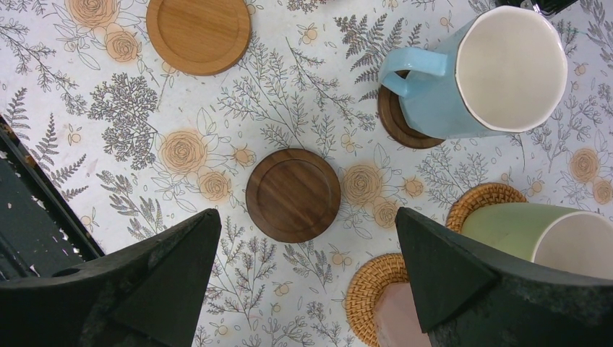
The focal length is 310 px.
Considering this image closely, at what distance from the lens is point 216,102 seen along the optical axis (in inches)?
11.35

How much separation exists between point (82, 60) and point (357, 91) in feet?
0.82

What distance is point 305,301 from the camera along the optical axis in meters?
0.31

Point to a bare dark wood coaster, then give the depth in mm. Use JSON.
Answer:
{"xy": [293, 196], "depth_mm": 297}

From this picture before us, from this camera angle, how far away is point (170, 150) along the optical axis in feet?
0.93

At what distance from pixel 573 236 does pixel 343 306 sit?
8.32 inches

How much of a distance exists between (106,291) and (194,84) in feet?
0.82

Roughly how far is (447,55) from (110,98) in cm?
27.7

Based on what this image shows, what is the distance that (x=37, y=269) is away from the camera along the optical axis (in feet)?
0.88

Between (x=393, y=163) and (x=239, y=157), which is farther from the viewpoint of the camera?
(x=393, y=163)

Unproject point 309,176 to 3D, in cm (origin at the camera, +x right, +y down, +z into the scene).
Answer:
(0.0, 0.0, 29.8)

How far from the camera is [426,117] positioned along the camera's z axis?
25.5 cm

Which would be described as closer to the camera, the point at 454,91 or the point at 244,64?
the point at 454,91

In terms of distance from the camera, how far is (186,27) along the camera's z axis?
27.6 centimetres

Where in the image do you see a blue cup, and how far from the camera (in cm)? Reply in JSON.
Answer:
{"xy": [484, 72], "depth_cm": 25.2}

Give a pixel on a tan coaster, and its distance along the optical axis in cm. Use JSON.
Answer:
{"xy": [199, 32], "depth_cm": 27.8}

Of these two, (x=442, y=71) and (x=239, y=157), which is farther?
(x=239, y=157)

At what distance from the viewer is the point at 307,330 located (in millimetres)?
311

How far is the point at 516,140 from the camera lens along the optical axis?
1.110ft

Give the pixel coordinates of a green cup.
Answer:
(542, 238)

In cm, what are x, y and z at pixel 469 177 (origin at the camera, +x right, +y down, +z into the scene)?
(17.0, 0.0, 33.1)
